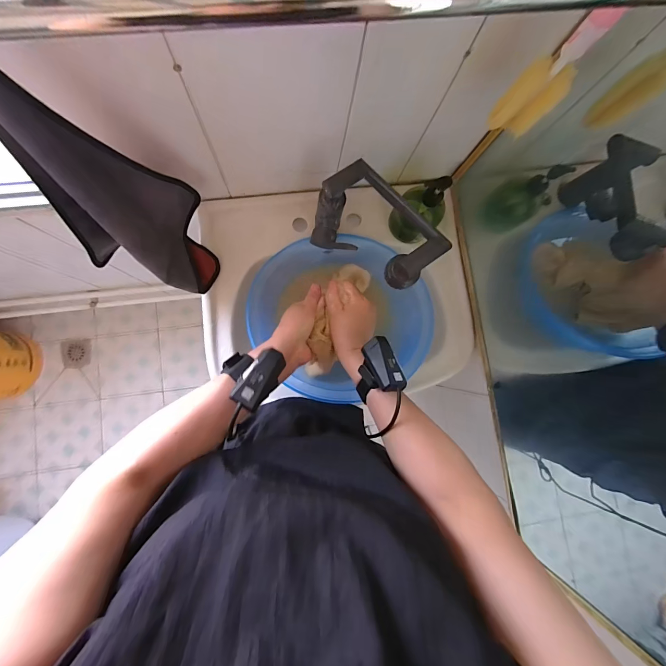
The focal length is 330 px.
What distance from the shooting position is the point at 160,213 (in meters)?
0.479

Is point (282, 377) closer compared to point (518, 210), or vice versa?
point (282, 377)

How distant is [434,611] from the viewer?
0.197 m

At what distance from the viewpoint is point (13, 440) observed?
4.231 feet

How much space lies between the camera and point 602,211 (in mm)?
636

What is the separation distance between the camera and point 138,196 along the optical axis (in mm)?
430

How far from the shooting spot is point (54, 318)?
1310mm

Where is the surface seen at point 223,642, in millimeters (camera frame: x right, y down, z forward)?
(-56, 158, 172)

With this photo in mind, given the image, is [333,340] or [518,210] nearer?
[333,340]

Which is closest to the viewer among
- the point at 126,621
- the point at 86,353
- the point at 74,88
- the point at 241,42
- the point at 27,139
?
the point at 126,621

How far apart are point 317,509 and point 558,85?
464 millimetres

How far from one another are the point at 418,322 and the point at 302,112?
1.328 ft

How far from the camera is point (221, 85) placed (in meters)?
0.486

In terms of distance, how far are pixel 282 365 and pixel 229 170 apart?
1.337ft

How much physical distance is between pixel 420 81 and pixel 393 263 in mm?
235

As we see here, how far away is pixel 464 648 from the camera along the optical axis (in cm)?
18.0

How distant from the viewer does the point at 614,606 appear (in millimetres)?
1650

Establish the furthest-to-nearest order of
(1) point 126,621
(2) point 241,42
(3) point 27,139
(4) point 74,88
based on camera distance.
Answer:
1. (2) point 241,42
2. (4) point 74,88
3. (3) point 27,139
4. (1) point 126,621

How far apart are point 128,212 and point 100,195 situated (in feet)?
0.147

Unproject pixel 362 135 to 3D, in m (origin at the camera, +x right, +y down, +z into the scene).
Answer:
(0.046, -0.311, 0.515)

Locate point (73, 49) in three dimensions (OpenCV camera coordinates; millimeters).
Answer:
(-280, -307, 339)

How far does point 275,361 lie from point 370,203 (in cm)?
42.2

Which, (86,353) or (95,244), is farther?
(86,353)
